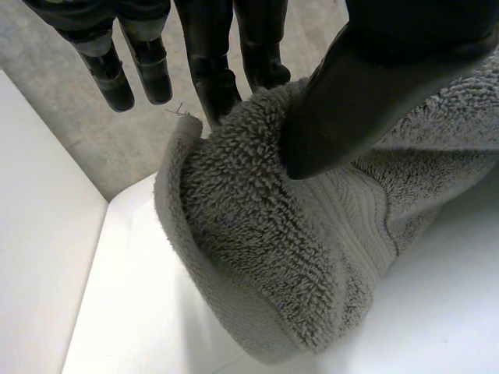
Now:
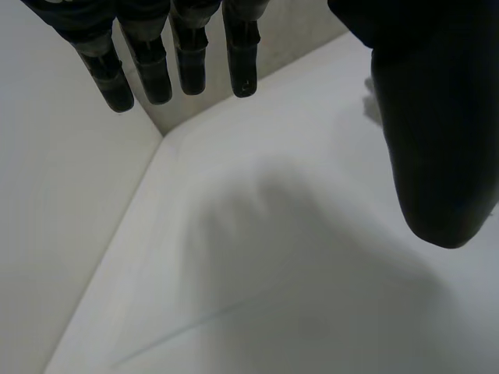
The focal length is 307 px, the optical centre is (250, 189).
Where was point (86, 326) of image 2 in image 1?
out of view
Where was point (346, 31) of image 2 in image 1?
hidden
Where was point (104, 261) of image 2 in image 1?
[73, 343]
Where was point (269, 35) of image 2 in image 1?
[204, 113]
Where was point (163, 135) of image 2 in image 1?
[108, 202]
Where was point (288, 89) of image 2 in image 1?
hidden
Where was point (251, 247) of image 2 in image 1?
[209, 325]
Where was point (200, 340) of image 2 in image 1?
out of view
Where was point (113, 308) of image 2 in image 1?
out of view
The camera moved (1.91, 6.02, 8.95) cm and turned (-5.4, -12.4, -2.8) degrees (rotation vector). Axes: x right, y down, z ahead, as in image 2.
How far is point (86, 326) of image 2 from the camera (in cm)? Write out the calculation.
Same point in image 1: out of view, so can't triangulate
Depth by eye ~ 23.3 cm
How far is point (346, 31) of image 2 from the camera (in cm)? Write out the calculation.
Same point in image 1: hidden, so can't triangulate
Depth by eye ~ 58.8 cm
